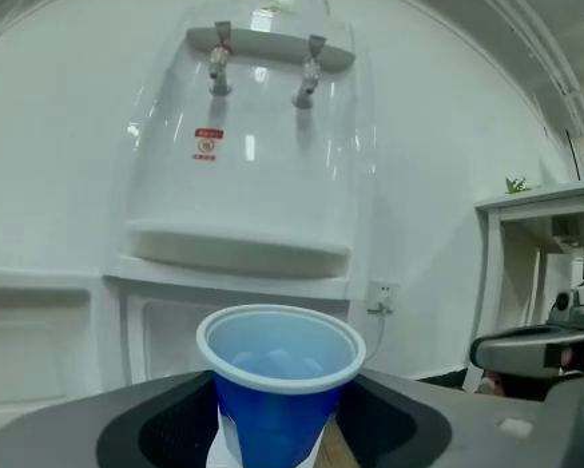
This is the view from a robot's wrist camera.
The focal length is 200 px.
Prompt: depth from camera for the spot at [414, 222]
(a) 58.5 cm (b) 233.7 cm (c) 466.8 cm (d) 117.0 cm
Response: a

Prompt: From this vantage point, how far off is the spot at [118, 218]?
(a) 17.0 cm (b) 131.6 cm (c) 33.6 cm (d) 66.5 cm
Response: a

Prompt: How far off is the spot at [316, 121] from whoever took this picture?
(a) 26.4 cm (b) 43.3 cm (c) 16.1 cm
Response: a

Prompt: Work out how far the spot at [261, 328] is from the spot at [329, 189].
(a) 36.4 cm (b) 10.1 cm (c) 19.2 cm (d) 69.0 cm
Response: c

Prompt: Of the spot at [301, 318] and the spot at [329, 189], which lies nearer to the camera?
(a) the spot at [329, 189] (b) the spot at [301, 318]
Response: b

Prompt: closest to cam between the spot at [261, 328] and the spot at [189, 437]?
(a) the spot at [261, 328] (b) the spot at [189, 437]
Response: b

